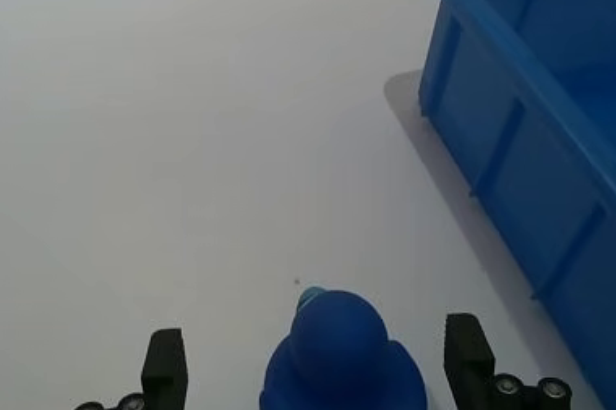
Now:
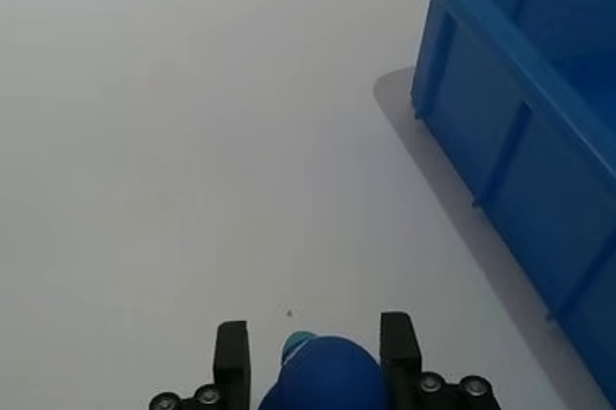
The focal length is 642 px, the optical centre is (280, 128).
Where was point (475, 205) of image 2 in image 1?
[472, 195]
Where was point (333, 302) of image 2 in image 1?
[338, 274]
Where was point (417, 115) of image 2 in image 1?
[423, 113]
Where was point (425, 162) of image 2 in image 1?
[428, 156]
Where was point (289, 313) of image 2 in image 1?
[296, 281]
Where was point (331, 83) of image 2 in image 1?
[344, 81]
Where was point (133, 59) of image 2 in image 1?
[163, 50]
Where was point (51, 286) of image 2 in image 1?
[84, 246]
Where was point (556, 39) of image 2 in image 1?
[554, 50]
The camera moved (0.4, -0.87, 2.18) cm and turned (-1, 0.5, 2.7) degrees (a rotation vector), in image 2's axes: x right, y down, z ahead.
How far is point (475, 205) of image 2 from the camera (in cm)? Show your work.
In image 1: (472, 195)
Lens distortion: small
Without the rotation = (472, 195) rotated by (1, -0.5, -2.7) degrees = (468, 175)
Parallax in y = 175 - 205 = -30 px
Pixels from centre = 175 - 128 = 47 px
Depth = (focal length × move down - pixels from centre × move ahead) / parallax = (642 × (-0.87) - 47 × 2.18) / (-30) = (-558.54 - 102.46) / (-30) = -661 / (-30) = 22.0 cm
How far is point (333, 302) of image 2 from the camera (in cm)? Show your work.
In image 1: (338, 274)
Lens distortion: small
Without the rotation = (338, 274) rotated by (1, -0.5, -2.7) degrees = (339, 259)
Parallax in y = 259 - 302 = -43 px
Pixels from centre = 259 - 128 = 131 px
Depth = (focal length × move down - pixels from centre × move ahead) / parallax = (642 × (-0.87) - 131 × 2.18) / (-43) = (-558.54 - 285.58) / (-43) = -844.12 / (-43) = 19.6 cm
